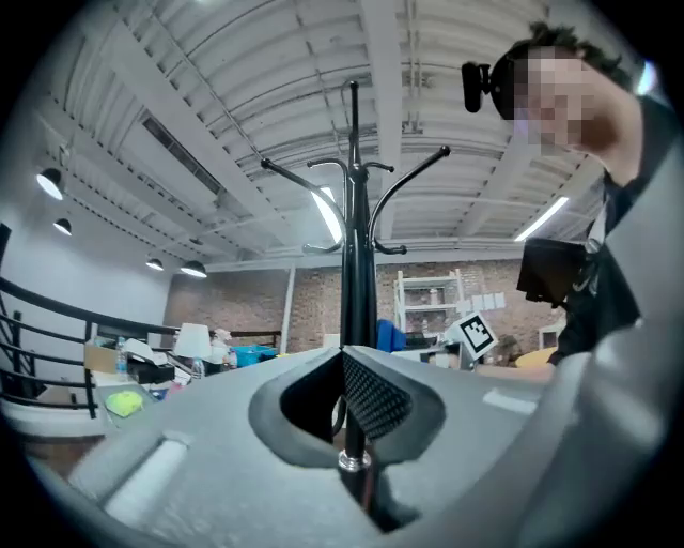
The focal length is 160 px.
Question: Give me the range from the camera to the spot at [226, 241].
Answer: 3.58 metres.

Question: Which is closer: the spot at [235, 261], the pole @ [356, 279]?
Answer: The pole @ [356, 279].

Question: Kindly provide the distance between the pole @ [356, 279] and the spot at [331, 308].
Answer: 3.04 metres.

